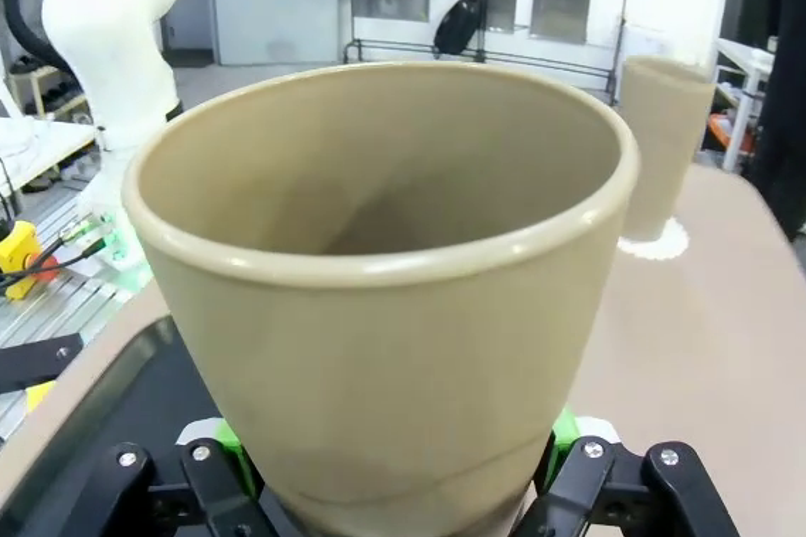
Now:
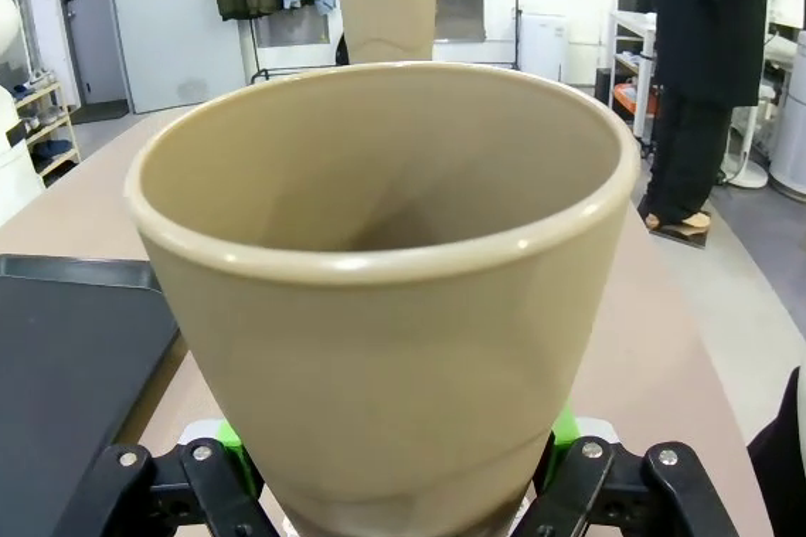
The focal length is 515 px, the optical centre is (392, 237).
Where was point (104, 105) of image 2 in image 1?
[187, 52]
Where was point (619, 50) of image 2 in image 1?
[720, 80]
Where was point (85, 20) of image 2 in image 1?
out of view
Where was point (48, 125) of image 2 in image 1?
hidden
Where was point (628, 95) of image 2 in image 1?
[722, 127]
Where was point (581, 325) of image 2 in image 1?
on the gripper
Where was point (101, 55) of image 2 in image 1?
[190, 2]
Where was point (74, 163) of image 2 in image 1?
hidden
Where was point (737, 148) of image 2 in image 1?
out of view
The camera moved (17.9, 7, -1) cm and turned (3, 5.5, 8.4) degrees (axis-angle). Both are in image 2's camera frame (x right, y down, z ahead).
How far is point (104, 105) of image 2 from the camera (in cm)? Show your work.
Match in image 1: (187, 52)
Lens distortion: too large to triangulate
Estimated depth ≈ 435.1 cm
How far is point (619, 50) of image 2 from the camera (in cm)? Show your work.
Match in image 1: (720, 80)
Lens distortion: too large to triangulate
Estimated depth ≈ 280.5 cm
